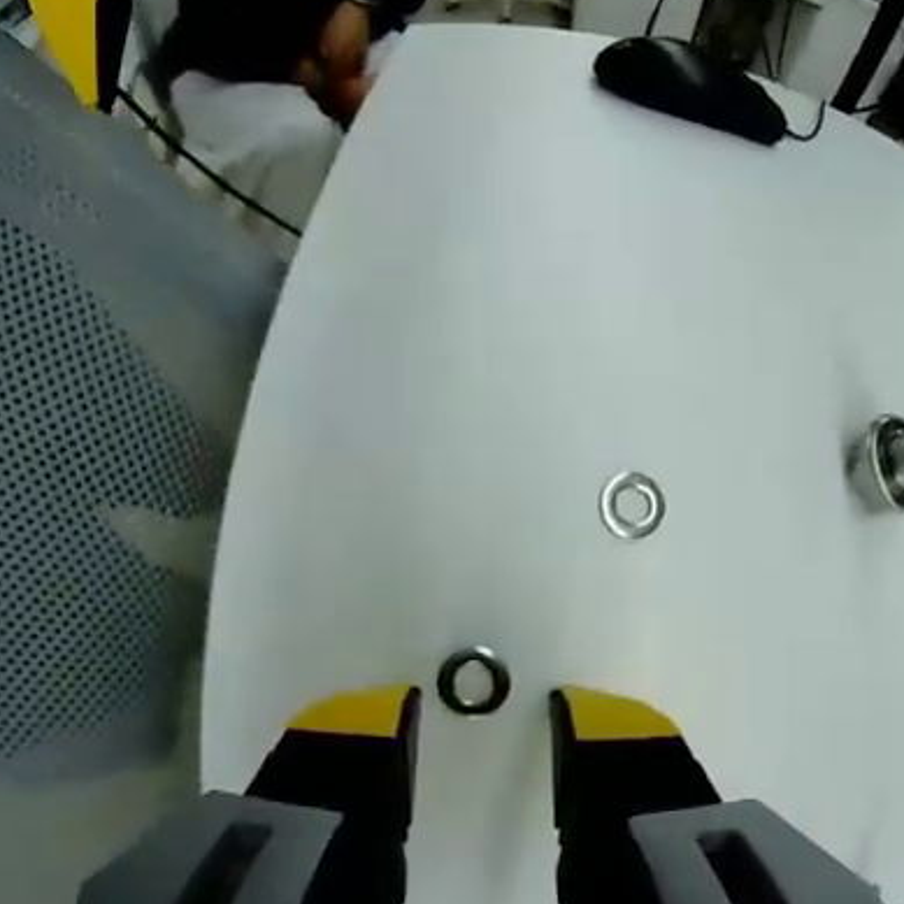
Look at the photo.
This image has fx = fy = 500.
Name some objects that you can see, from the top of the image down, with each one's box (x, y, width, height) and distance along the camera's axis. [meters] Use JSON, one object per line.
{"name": "silver metal washer", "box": [600, 472, 65, 67], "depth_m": 0.137}
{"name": "black metal ring", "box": [437, 646, 74, 70], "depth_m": 0.123}

